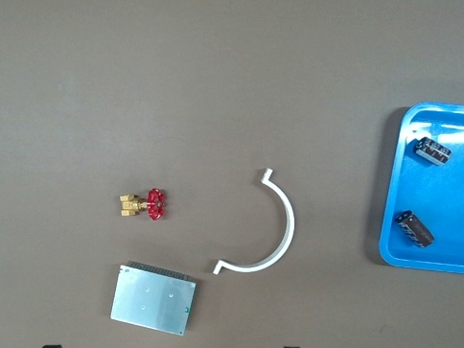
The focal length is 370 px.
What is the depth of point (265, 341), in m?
0.670
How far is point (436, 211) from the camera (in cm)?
61.9
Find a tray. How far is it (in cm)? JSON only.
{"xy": [461, 233], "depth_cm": 62.3}
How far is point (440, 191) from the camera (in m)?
0.614
